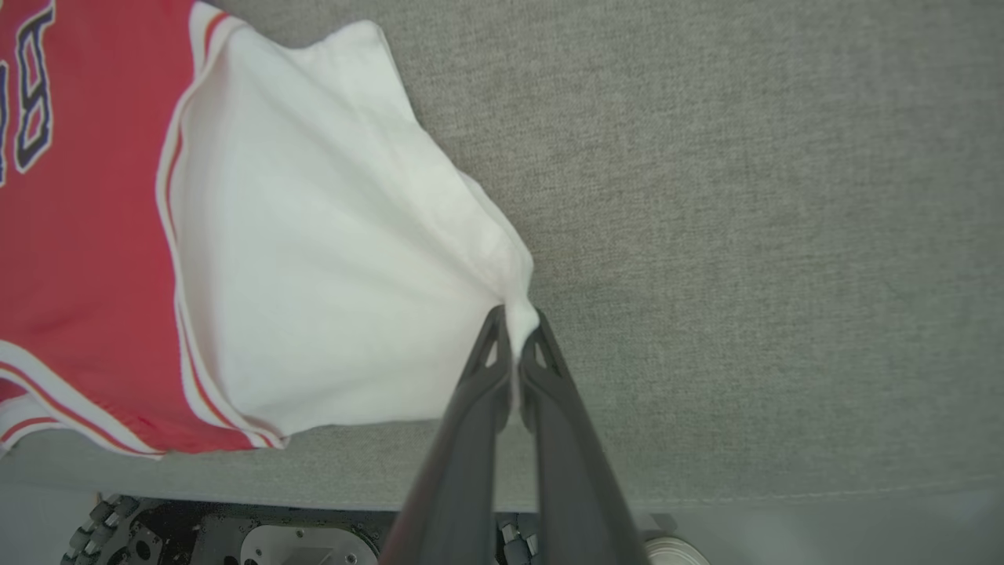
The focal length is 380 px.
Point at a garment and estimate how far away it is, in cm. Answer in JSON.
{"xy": [263, 260], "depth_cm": 13.7}
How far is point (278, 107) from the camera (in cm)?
12.9
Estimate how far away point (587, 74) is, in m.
0.120
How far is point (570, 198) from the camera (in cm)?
12.5
